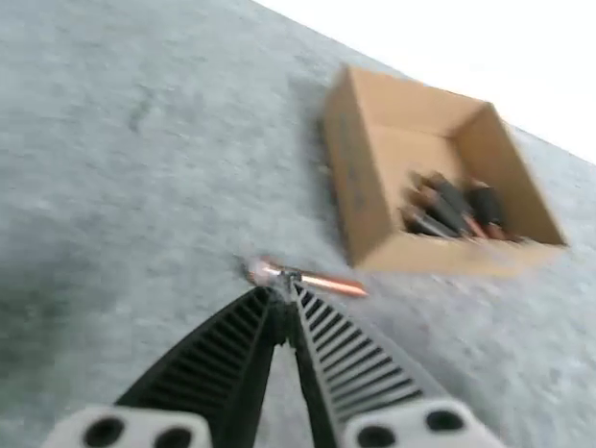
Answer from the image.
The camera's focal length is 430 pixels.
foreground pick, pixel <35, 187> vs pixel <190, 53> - pixel <35, 187>
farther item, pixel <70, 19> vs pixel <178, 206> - pixel <70, 19>
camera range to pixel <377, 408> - 8.0 centimetres
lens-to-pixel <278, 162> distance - 31.4 centimetres
